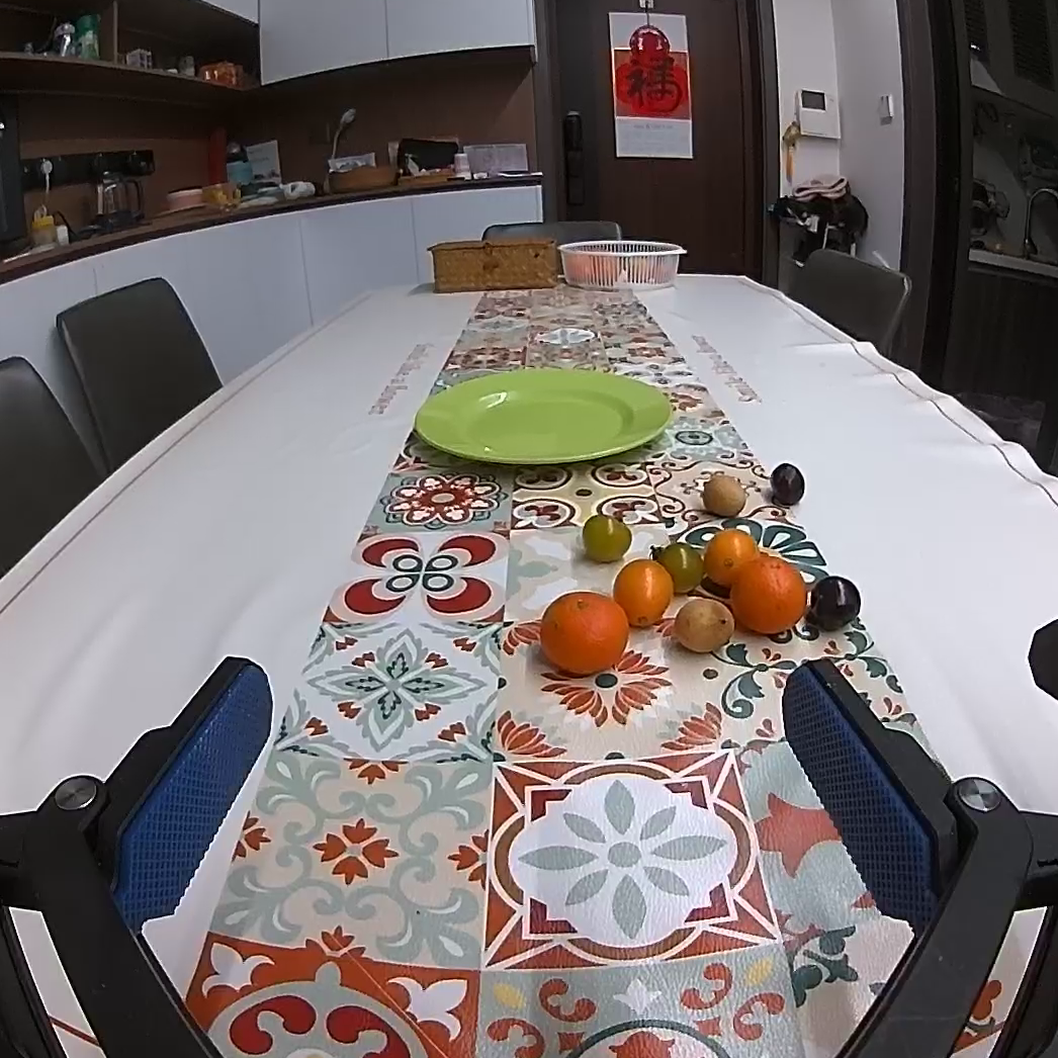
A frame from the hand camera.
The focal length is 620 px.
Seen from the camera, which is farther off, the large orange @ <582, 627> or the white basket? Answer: The white basket.
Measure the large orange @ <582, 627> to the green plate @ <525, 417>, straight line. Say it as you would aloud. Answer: Three hundred eighteen millimetres.
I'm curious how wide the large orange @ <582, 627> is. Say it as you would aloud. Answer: Forty millimetres.
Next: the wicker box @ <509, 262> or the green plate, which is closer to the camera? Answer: The green plate.
